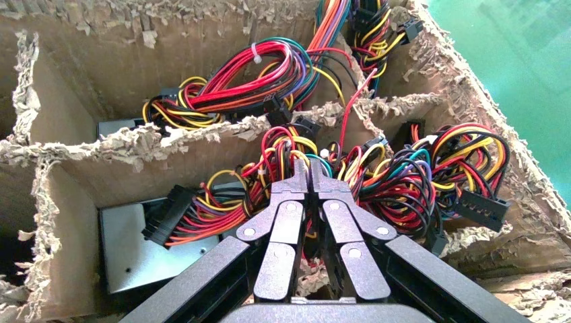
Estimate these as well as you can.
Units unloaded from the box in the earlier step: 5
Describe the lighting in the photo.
Bright and fairly even
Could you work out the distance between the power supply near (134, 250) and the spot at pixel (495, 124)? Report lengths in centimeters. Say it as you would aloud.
Twenty-six centimetres.
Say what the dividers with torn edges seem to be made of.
They seem to be made of cardboard.
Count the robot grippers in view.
There is one gripper in view.
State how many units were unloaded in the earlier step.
5 units
